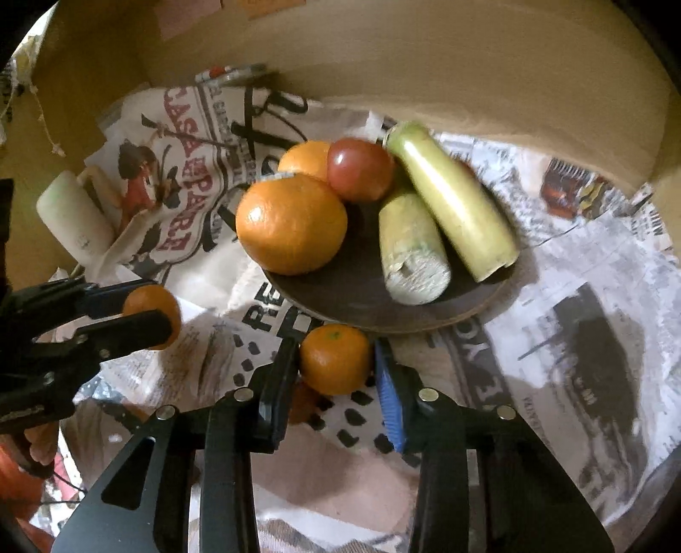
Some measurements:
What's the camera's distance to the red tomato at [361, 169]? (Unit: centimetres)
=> 14.0 centimetres
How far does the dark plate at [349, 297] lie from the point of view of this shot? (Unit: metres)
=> 0.153 metres
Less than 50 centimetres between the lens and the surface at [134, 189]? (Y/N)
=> Y
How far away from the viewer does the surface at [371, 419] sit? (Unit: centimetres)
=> 11.8 centimetres
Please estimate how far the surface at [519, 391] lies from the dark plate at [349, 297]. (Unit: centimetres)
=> 11.6 centimetres
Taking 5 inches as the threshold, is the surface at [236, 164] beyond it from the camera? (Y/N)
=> Y
